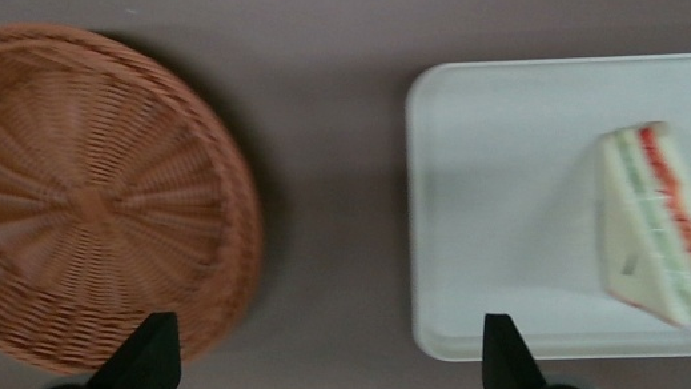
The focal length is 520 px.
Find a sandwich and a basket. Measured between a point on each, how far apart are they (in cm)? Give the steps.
Sandwich: pixel (663, 229), depth ≈ 35.8 cm
Basket: pixel (79, 201), depth ≈ 42.9 cm
Difference across the image ≈ 44.9 cm
Depth difference = 42.9 − 35.8 = 7.1 cm
Straight-line distance = √(difference across the image² + depth difference²) = √(44.9² + 7.1²) = 45.5 cm
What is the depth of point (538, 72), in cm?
39.4
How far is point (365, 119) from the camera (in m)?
0.412
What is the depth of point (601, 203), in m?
0.424
